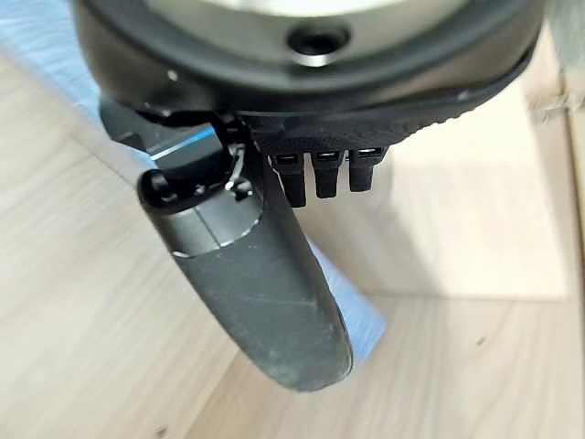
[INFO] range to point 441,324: 26.7 cm
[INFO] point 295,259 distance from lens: 7.7 cm
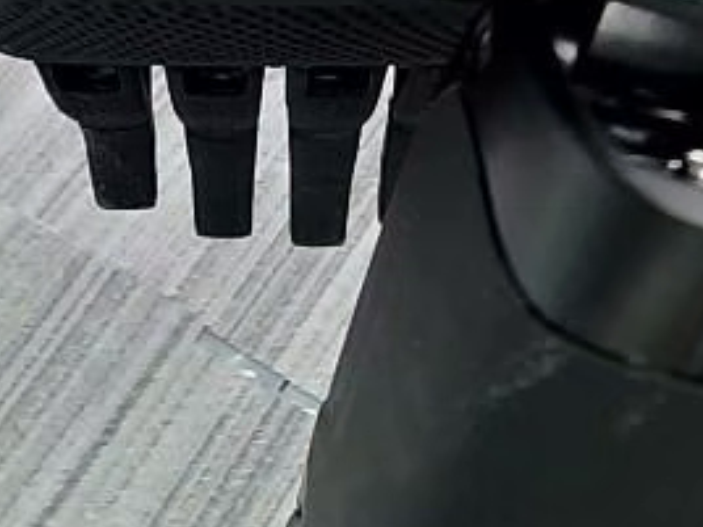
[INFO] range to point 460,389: 7.4 cm
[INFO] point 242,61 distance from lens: 8.4 cm
